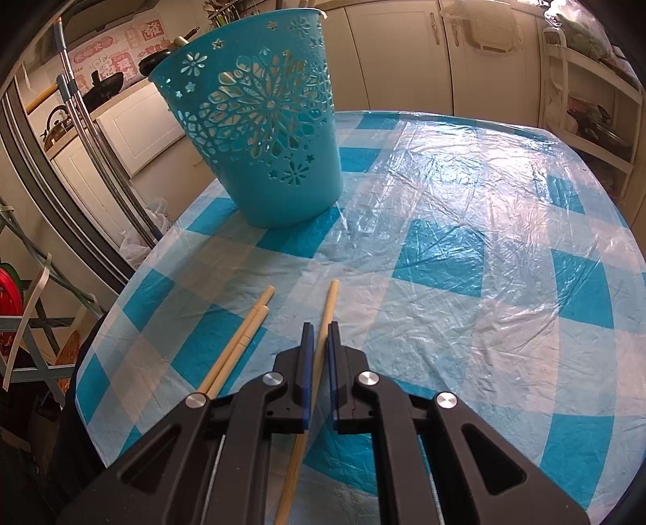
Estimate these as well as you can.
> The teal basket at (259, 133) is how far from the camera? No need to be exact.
About 13 centimeters
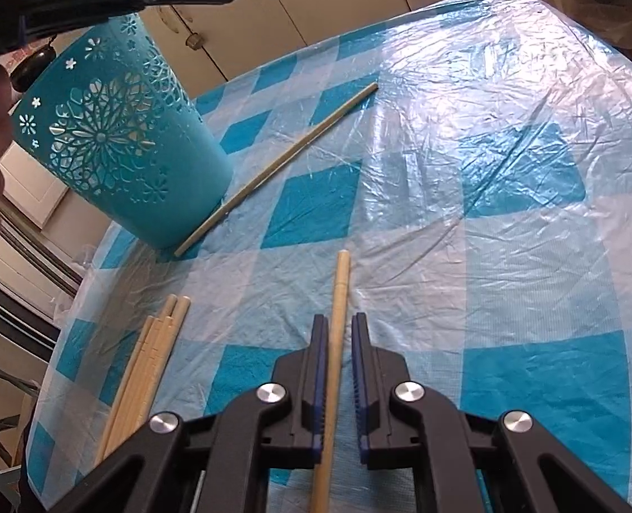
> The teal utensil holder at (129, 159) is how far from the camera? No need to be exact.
About 19 centimeters
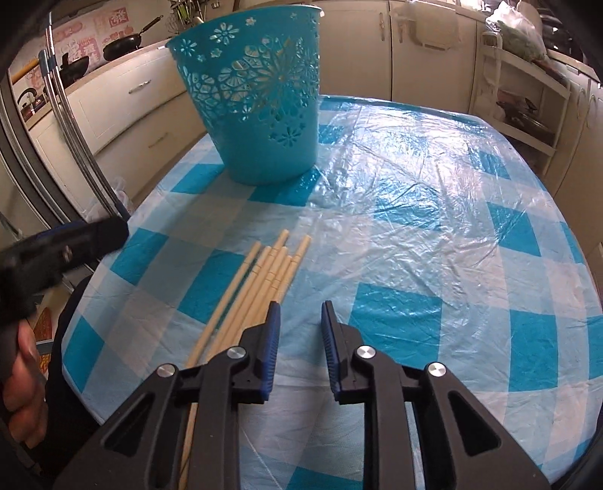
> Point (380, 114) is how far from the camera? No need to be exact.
About 29 centimeters
